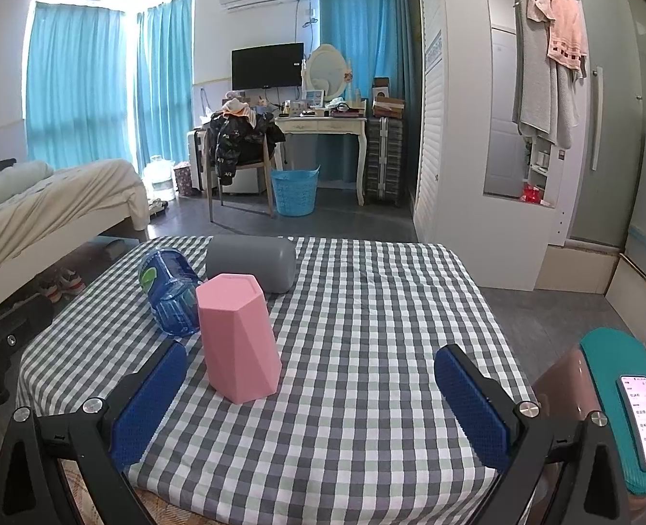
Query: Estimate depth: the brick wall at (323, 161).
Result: brick wall not found
Query: Looking at this photo, would you say the point at (501, 321) is nearer to the camera than the point at (246, 398)? Reply YES or NO.
Result: NO
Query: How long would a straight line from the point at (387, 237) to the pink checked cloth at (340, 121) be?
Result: not found
Query: Find the checked table. Give the pixel, then the depth in cm.
Result: (385, 344), 29.6 centimeters
